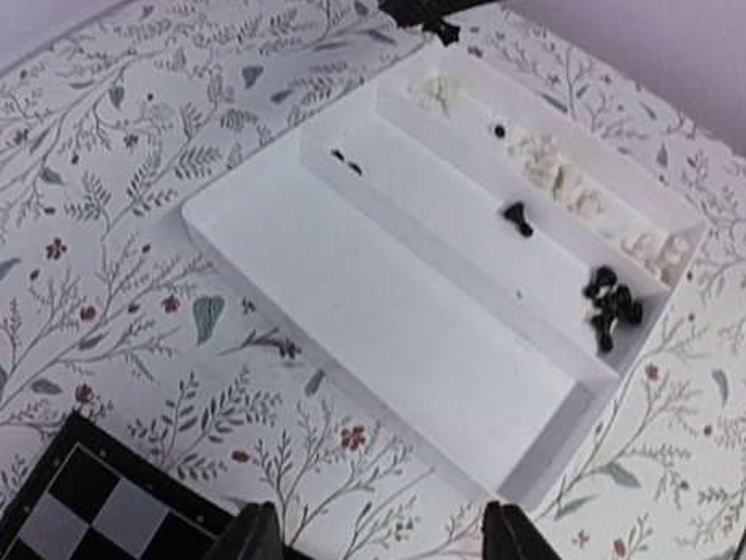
Input: Tell me how much farther the gripper must advance to line up with the white compartmented tray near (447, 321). [millimetres]
Output: approx. 220 millimeters
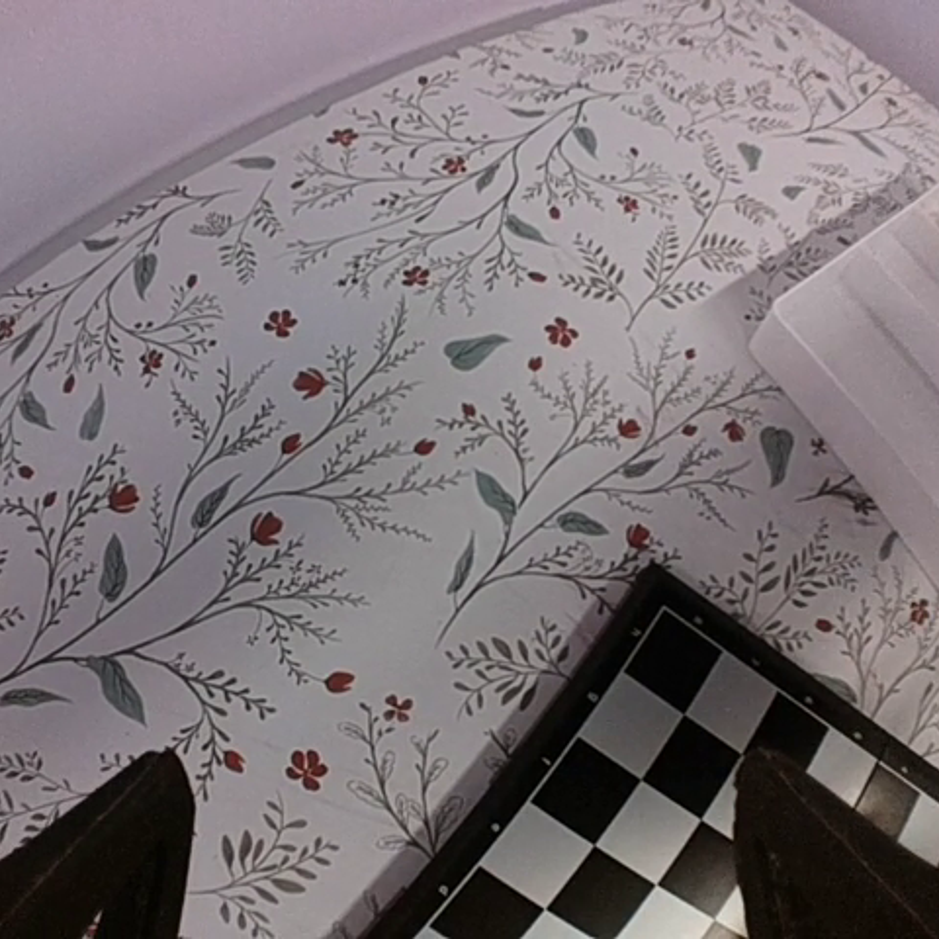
Input: Tell me how much farther the gripper must advance to line up with the white compartmented tray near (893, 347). [millimetres]
Output: approx. 270 millimeters
